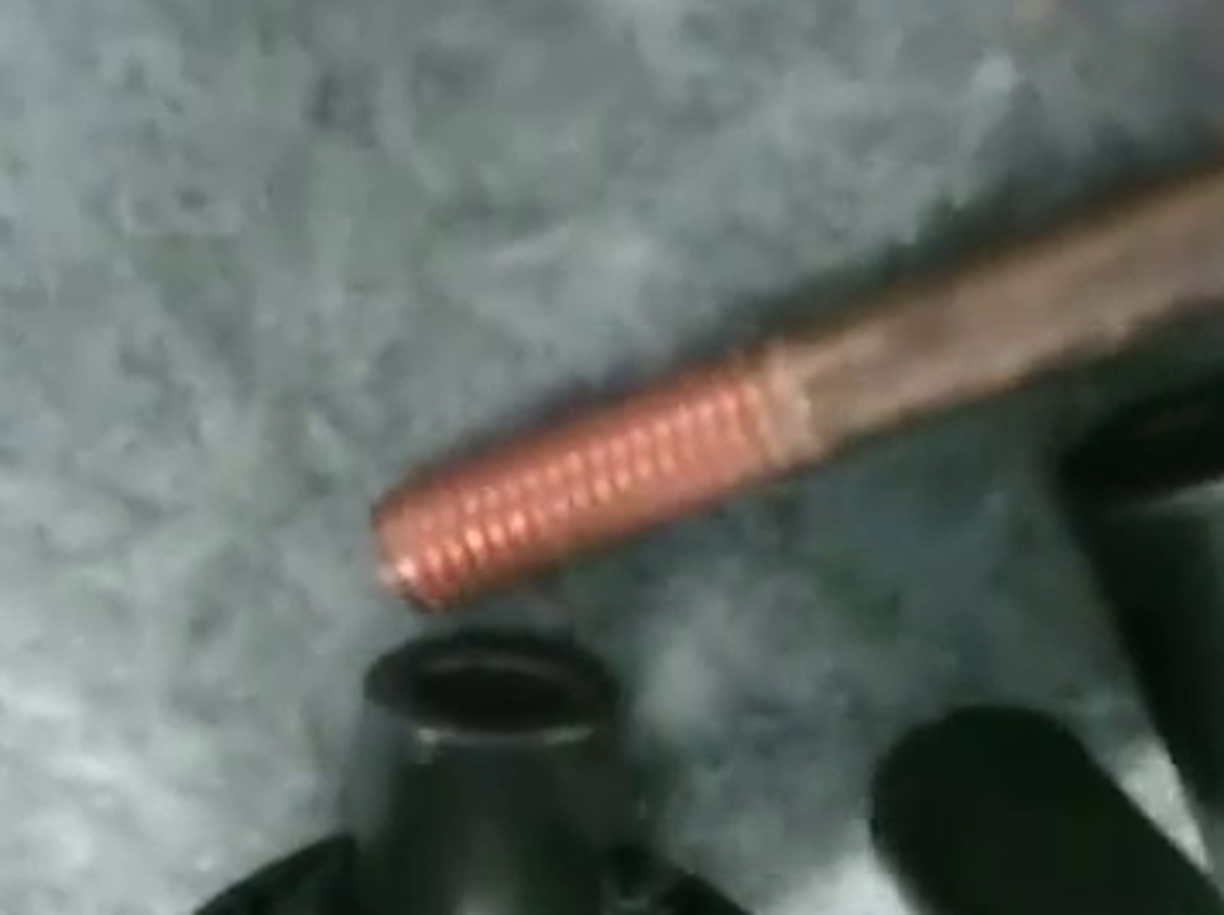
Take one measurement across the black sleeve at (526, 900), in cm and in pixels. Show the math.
True span ≈ 2.5 cm
Endpoints: (325, 894), (651, 904)
Span in the image = √((651 - 325)² + (904 - 894)²) = 326 px
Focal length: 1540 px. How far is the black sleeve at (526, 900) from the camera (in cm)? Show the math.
Depth = focal length · true span / span in the image = 1540 · 2.5 / 326 = 11.8 cm
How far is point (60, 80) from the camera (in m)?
0.11
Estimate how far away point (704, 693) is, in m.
0.13
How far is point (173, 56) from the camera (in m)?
0.11
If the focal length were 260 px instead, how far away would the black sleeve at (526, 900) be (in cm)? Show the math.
Depth = focal length · true span / span in the image = 260 · 2.5 / 326 = 2.0 cm
